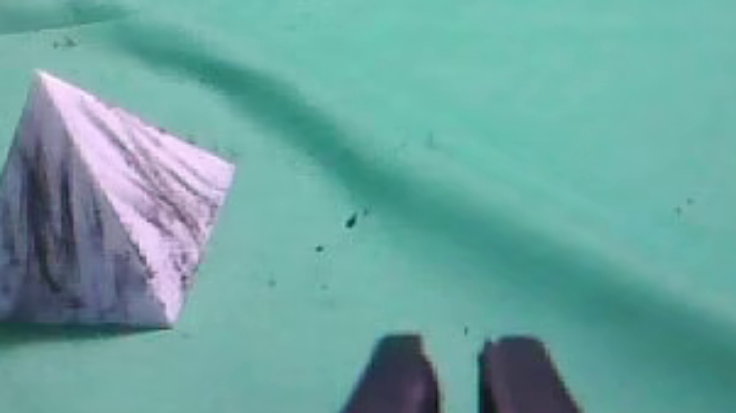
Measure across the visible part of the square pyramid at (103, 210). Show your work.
Actual size ≈ 5.5 cm
Edge pixels: (61, 324), (137, 118)
Apparent size = √((137 - 61)² + (324 - 118)²) = 220 px
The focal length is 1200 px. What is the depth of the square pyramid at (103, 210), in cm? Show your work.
Distance from the camera = focal length × actual size / apparent size = 1200 × 5.5 / 220 = 30.0 cm
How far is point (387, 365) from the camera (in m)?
0.106
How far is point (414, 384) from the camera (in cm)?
10.2
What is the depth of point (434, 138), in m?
0.347
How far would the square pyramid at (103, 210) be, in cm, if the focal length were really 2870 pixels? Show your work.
Distance from the camera = focal length × actual size / apparent size = 2870 × 5.5 / 220 = 71.8 cm
